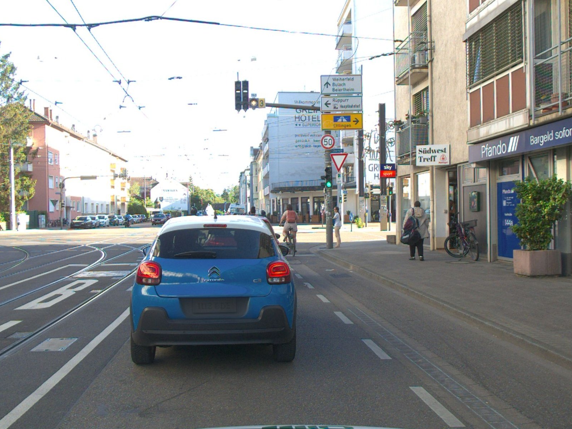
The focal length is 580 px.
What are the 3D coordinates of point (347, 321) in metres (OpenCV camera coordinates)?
(0.87, 1.46, 8.26)

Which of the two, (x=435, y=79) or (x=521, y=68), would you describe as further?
(x=435, y=79)

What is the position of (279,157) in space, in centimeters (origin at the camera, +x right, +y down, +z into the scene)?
(-92, -701, 7405)

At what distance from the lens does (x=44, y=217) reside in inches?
2593

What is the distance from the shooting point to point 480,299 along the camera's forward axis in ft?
30.2

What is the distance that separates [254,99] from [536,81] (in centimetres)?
1303

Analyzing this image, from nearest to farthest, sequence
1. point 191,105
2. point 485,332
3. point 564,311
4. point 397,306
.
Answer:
point 485,332
point 564,311
point 397,306
point 191,105

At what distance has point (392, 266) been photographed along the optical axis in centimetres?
1468

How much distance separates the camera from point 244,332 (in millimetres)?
5533

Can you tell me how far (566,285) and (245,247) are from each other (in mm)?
7006

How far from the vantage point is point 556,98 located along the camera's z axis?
1099 centimetres

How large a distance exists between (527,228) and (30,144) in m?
66.1

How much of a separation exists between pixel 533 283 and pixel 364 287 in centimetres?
320

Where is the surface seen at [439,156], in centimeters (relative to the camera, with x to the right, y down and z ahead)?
(471, -170, 1773)

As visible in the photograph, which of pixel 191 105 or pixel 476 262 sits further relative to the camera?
pixel 191 105

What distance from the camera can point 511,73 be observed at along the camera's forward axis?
12640 mm

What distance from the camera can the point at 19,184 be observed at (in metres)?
59.9

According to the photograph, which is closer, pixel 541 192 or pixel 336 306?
pixel 336 306

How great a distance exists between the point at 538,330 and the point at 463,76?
11.2 meters

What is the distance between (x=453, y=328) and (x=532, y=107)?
5.98 meters

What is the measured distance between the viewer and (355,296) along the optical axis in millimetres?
10822

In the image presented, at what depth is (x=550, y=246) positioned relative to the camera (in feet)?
40.7

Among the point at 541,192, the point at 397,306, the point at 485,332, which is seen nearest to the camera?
the point at 485,332
